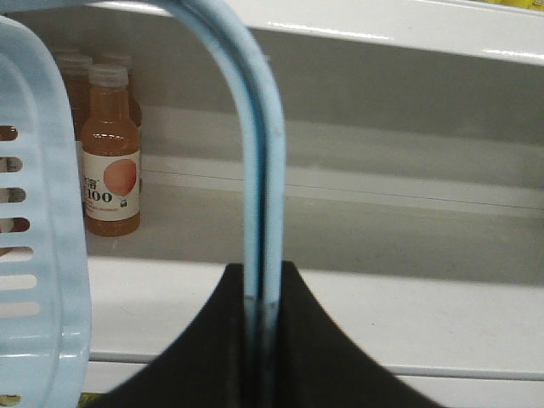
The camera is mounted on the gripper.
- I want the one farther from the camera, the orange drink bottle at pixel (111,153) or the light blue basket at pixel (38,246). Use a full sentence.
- Between the orange drink bottle at pixel (111,153) and the light blue basket at pixel (38,246), the greater distance from the camera belongs to the orange drink bottle.
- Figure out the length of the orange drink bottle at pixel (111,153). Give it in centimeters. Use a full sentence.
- The longest measurement of the orange drink bottle at pixel (111,153) is around 19.1 centimeters.
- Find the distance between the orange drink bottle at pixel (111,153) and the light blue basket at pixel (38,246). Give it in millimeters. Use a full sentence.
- The segment joining the orange drink bottle at pixel (111,153) and the light blue basket at pixel (38,246) has a length of 241 millimeters.
